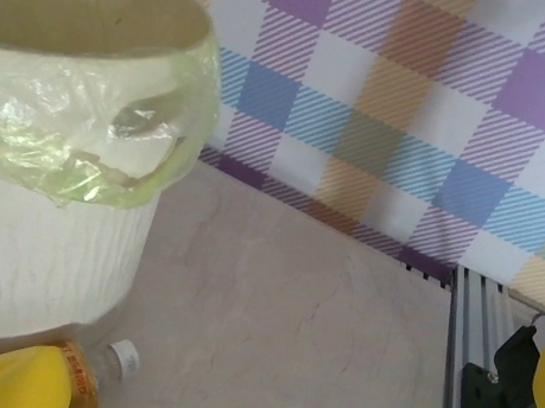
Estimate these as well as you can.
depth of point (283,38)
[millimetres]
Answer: 694 mm
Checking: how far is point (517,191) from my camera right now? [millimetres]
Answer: 671 mm
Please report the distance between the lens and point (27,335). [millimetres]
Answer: 367 mm
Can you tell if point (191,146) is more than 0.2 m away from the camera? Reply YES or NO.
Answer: YES
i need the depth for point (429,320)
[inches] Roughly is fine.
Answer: 25 in
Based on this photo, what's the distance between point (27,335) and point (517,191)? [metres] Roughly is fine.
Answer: 0.64 m
